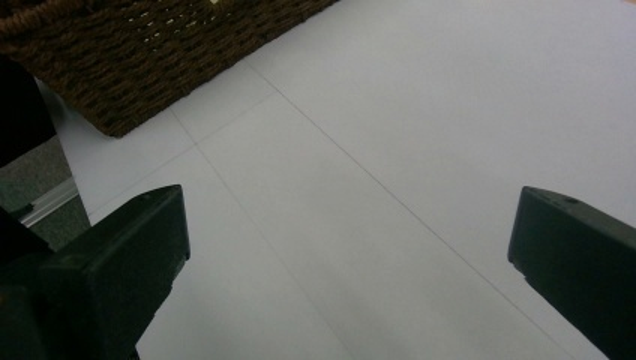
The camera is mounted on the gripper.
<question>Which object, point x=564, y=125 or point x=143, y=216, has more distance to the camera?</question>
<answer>point x=564, y=125</answer>
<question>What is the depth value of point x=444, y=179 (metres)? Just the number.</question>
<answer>0.24</answer>
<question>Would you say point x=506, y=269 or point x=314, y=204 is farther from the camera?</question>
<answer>point x=314, y=204</answer>
